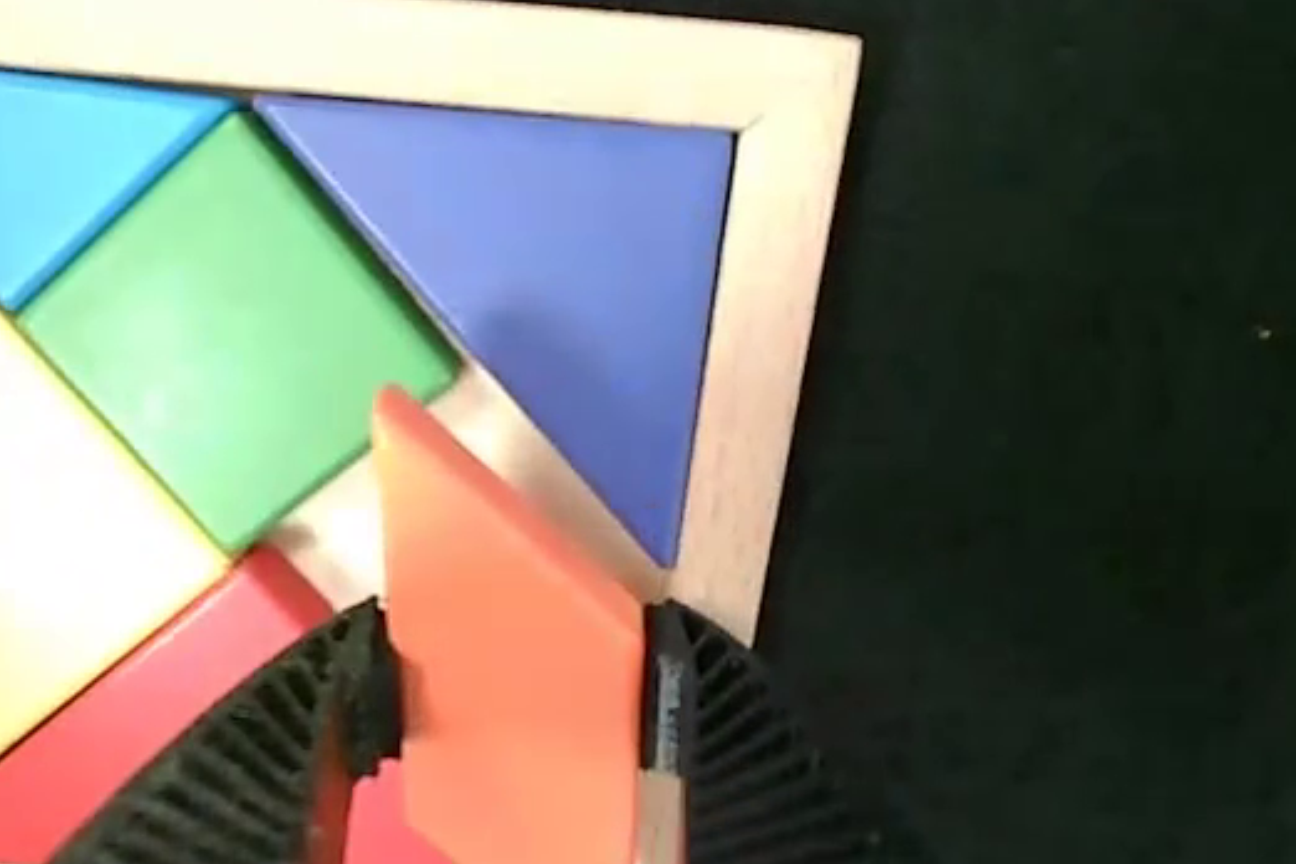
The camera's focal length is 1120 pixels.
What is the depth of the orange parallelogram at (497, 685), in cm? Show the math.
Real size: about 2.7 cm
Endpoints: (404, 691), (642, 676)
Apparent size = sqrt((642 - 404)^2 + (691 - 676)^2) = 238 px
Distance from the camera = focal length * real size / apparent size = 1120 * 2.7 / 238 = 12.7 cm
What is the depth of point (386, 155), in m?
0.120
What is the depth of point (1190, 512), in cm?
13.1
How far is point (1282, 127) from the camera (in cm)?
11.5
